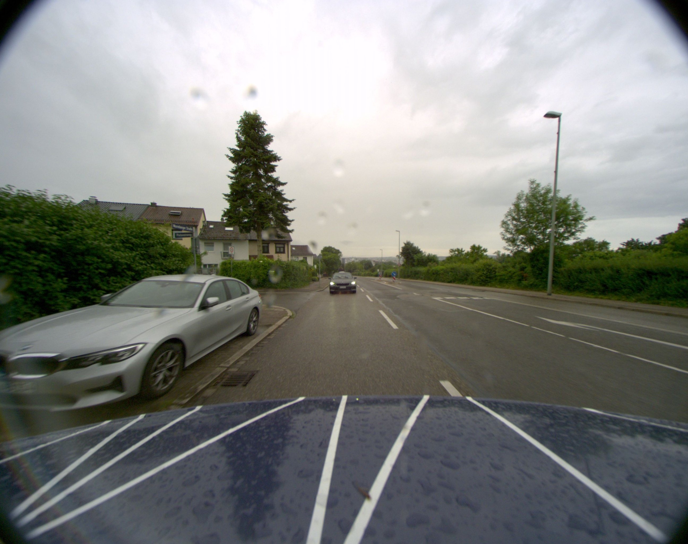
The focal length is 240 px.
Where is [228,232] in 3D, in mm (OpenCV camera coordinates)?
(-16513, -5988, 34178)

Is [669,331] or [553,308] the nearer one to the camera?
[669,331]

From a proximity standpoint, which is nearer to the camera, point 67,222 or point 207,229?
point 67,222

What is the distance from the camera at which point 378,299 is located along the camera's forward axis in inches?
544

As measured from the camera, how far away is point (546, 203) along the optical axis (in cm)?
1632

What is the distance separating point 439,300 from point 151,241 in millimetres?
12595

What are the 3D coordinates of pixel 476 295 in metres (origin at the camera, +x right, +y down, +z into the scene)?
(8.68, 1.35, 15.95)

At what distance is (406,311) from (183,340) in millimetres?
7755

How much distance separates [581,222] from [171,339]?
872 inches

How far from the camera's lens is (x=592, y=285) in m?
13.2

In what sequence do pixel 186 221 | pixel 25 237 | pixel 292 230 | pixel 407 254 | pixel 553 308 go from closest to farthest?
1. pixel 25 237
2. pixel 553 308
3. pixel 292 230
4. pixel 186 221
5. pixel 407 254

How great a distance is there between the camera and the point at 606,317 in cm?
834

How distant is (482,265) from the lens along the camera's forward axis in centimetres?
2344

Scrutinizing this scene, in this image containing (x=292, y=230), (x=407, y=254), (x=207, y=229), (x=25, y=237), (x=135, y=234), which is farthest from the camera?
(x=407, y=254)

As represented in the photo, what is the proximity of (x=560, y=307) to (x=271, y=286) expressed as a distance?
56.5ft

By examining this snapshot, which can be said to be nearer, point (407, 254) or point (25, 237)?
point (25, 237)

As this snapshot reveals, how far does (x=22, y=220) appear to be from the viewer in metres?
5.44

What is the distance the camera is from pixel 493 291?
1871cm

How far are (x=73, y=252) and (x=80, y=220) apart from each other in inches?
70.9

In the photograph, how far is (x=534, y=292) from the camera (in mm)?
17134

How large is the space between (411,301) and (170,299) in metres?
10.2

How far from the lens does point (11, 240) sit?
4.73 meters

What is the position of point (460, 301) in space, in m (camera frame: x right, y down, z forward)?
(5.72, 1.35, 11.98)
